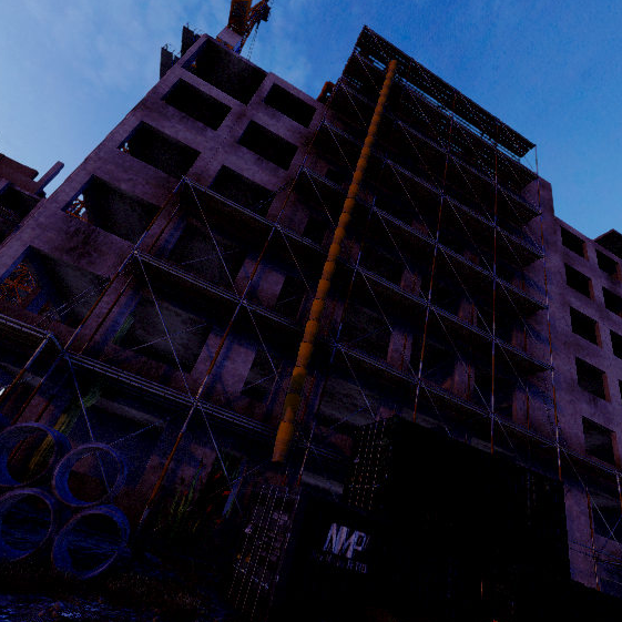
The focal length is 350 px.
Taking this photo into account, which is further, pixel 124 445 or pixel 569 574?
pixel 124 445

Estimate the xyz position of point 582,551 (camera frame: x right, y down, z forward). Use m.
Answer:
(13.08, 11.59, 16.56)

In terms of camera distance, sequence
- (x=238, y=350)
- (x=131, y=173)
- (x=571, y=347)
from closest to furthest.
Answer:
(x=238, y=350) < (x=131, y=173) < (x=571, y=347)

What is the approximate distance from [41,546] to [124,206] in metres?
14.5

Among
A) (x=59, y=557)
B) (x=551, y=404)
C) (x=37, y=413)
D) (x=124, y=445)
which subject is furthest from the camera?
(x=551, y=404)

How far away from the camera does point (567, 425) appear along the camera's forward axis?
19.7 metres

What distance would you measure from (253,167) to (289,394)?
41.1 feet

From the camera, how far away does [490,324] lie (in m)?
23.1

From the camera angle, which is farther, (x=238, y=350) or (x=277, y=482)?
(x=238, y=350)

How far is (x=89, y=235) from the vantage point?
13.7m

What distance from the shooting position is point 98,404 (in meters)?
16.2

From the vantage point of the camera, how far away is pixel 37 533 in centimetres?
820

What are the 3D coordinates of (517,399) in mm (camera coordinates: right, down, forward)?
(11173, 4825, 18986)

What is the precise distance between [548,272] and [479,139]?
10675mm

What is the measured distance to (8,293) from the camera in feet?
75.2

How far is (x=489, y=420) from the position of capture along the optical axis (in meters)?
16.2

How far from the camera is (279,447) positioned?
981 centimetres

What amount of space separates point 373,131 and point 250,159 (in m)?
6.82

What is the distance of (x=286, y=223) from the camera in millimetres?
17741

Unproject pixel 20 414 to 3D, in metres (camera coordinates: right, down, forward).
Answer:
(-7.62, 2.72, 9.24)

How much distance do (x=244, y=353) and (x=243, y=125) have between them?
12.7 metres

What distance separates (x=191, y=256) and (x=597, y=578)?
2497cm

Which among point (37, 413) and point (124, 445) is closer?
point (37, 413)
